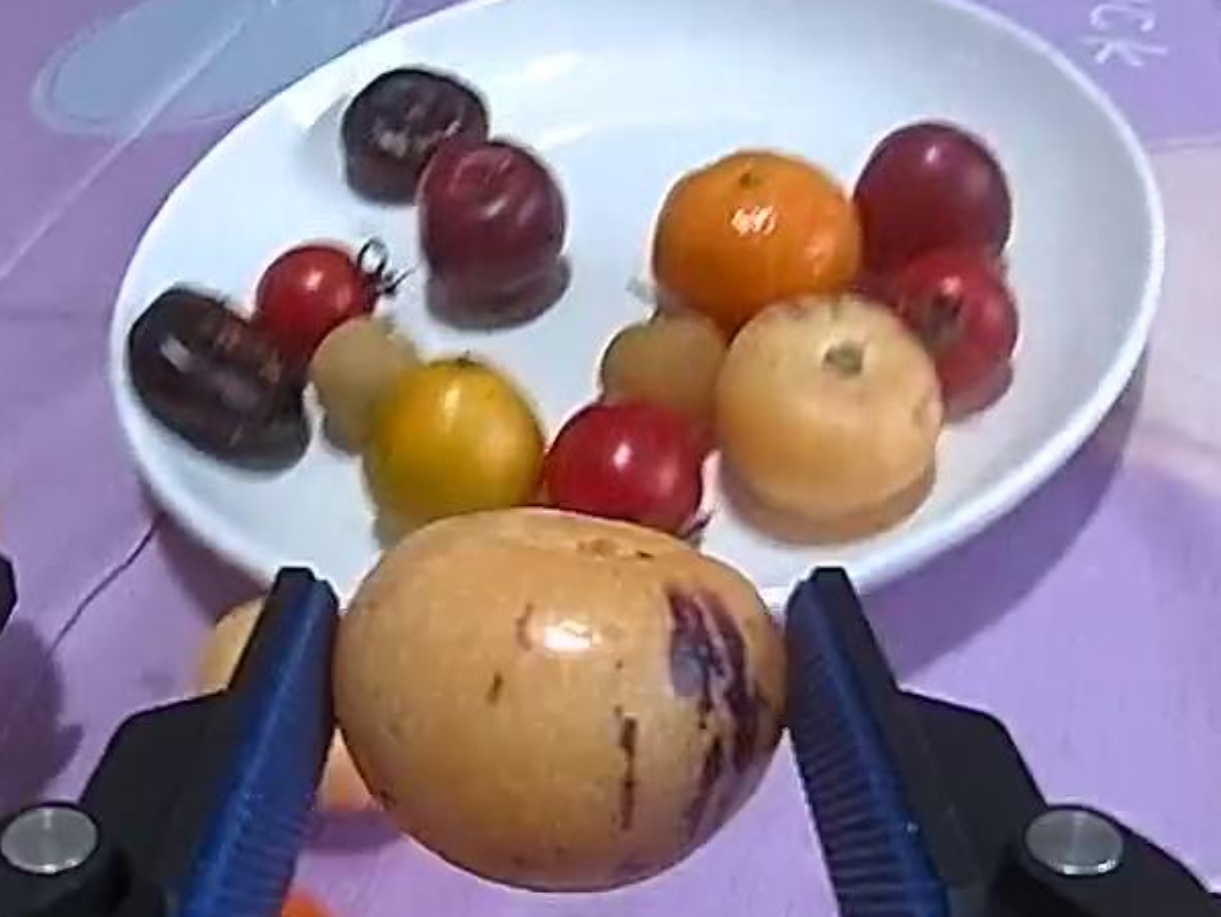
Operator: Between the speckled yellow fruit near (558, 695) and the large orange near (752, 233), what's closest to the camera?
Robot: Pretty sure it's the speckled yellow fruit.
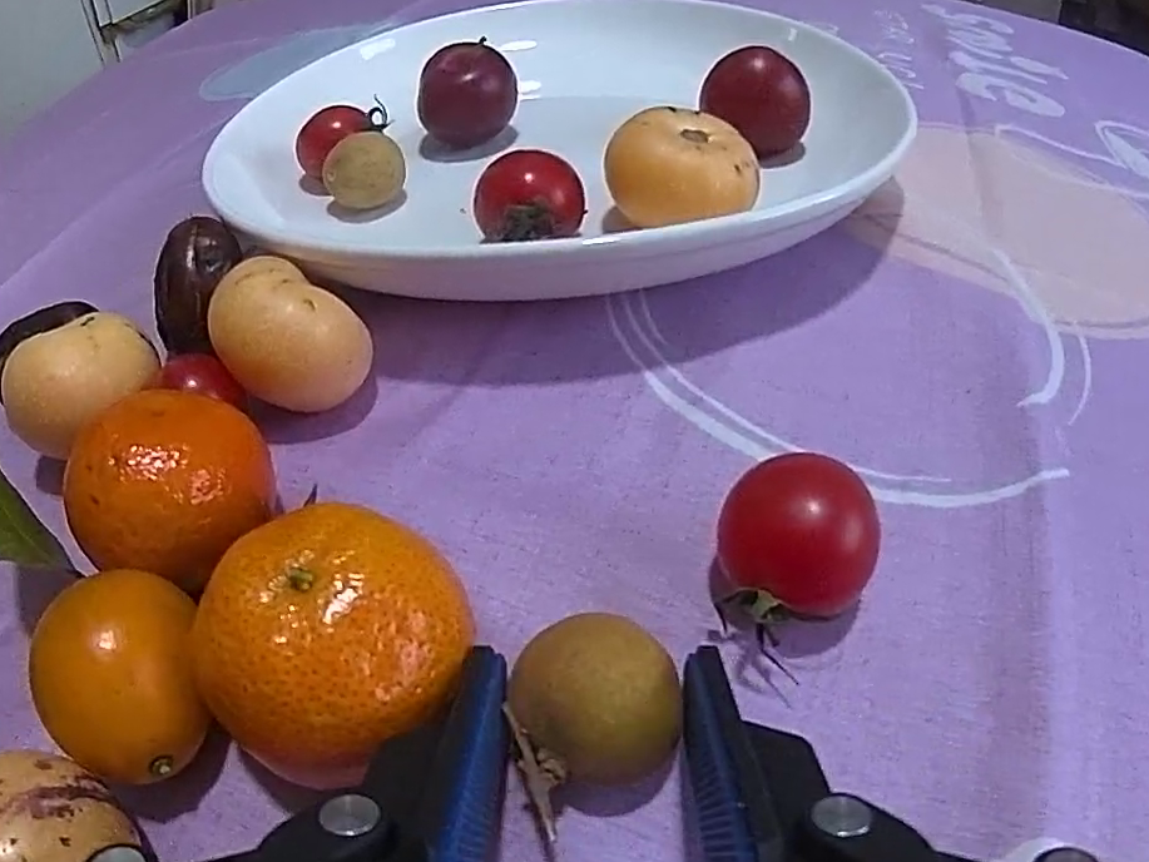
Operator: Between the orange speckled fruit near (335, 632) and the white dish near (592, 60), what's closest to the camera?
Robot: Pretty sure it's the orange speckled fruit.
